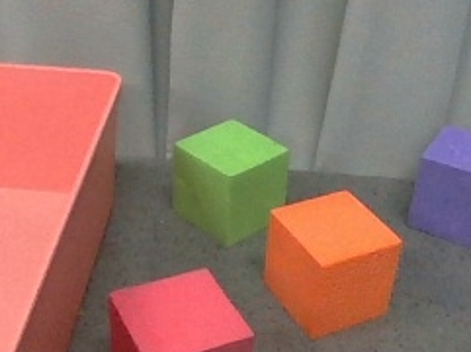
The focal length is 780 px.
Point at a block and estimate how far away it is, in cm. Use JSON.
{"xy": [331, 266], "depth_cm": 45.8}
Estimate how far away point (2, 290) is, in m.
0.51
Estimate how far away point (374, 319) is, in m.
0.51
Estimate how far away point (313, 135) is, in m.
0.64
